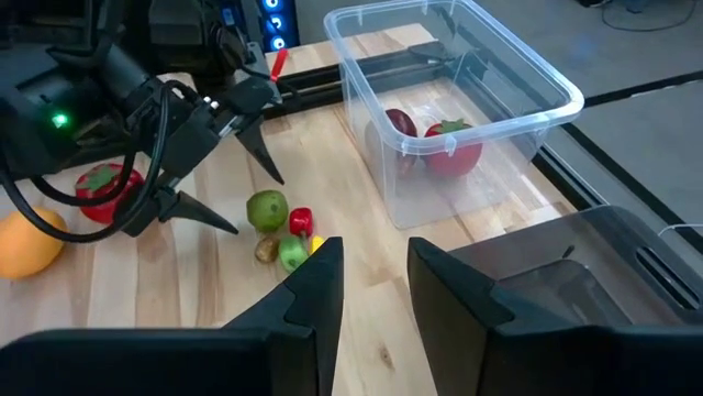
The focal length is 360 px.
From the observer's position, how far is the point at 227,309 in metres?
0.350

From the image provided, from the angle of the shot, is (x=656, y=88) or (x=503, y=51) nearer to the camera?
(x=503, y=51)

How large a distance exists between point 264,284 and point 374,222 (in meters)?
0.138

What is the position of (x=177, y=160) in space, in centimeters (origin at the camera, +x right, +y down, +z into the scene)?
(-14.2, -2.9, 29.3)

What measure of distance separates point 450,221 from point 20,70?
15.47 inches

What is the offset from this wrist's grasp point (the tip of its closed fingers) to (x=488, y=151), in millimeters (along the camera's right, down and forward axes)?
(117, -59, 219)

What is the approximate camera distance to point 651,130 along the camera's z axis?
1.752 m

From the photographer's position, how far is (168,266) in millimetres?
381

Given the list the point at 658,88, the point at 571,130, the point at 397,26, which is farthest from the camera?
the point at 658,88

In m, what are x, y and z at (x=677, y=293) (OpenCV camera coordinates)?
(0.270, 0.080, 0.291)

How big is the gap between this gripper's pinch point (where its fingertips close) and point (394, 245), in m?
0.288

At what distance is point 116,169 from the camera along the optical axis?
391 millimetres

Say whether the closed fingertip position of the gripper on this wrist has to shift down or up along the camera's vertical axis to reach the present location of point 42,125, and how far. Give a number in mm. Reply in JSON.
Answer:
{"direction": "up", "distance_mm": 63}

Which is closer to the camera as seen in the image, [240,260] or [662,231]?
[240,260]

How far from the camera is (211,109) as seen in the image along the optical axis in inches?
11.65

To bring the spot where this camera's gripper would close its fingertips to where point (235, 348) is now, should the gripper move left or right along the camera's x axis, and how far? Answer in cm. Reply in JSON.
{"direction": "left", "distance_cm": 2.1}

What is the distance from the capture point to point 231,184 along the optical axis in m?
0.454

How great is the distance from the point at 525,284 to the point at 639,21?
10.143 feet

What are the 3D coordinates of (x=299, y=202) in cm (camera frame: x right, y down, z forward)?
(-6.1, 0.9, 43.3)

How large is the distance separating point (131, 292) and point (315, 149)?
0.894 feet

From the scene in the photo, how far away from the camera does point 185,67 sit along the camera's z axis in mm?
432

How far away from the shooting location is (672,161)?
5.303 ft

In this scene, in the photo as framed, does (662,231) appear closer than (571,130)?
Yes

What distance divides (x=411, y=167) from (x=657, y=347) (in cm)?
28.8

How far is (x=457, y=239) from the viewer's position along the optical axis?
0.396m

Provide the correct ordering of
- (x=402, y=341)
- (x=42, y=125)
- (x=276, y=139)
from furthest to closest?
(x=276, y=139)
(x=402, y=341)
(x=42, y=125)

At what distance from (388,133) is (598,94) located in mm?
2203
